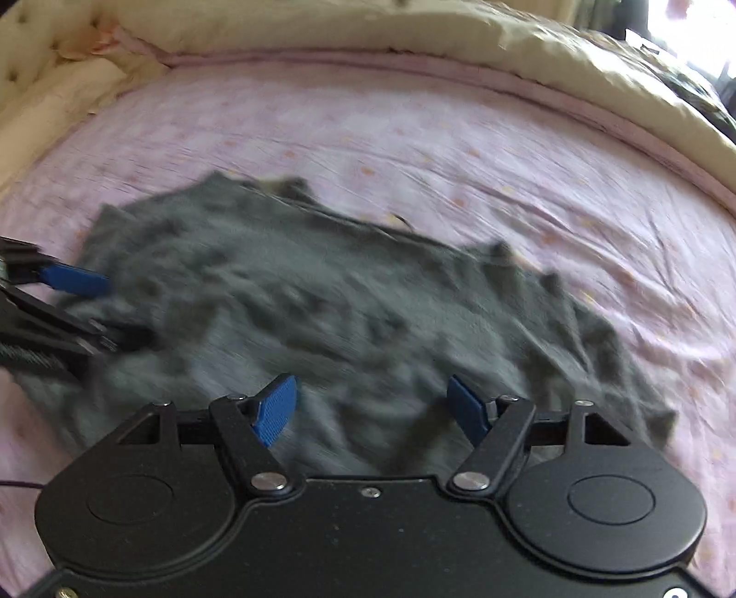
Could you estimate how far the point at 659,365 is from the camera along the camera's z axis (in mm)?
195

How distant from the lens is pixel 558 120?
40.3cm

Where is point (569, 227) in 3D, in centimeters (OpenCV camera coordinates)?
(17.5, -6.8, 26.8)

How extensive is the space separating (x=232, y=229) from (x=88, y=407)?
16.6 cm

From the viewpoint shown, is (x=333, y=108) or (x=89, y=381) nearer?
(x=89, y=381)

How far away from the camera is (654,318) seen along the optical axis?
218 mm

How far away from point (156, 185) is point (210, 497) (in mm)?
338

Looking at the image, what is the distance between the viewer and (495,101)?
0.412 metres

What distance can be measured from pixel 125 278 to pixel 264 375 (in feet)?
0.466

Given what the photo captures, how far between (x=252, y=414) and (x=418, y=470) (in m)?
0.093

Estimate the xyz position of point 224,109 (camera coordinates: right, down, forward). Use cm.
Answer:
(-19.8, -25.8, 37.4)

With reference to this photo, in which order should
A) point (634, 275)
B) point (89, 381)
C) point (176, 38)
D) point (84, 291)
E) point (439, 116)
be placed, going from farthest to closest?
point (176, 38), point (439, 116), point (634, 275), point (84, 291), point (89, 381)

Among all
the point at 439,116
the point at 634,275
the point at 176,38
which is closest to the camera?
the point at 634,275

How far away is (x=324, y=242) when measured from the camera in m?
0.232

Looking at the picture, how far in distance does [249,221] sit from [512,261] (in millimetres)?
195

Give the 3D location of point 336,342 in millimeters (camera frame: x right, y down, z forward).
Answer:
(-21, 22, 194)

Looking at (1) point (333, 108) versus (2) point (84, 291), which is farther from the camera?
(1) point (333, 108)

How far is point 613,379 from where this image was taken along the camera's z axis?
181mm

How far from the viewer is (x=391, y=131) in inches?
13.25

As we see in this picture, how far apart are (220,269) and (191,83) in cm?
49.0

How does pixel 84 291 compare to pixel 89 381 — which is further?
pixel 84 291

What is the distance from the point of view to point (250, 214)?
9.67 inches

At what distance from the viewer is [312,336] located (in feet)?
0.638
